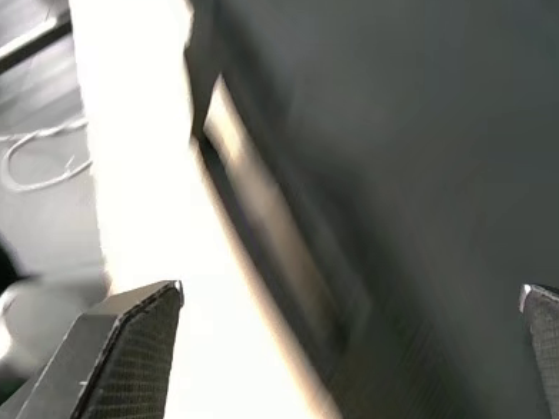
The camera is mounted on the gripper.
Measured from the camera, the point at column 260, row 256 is 19.7 cm away.
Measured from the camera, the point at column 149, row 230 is 23.3 cm away.
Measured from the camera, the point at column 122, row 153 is 26.1 cm away.
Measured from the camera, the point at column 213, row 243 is 21.1 cm away.
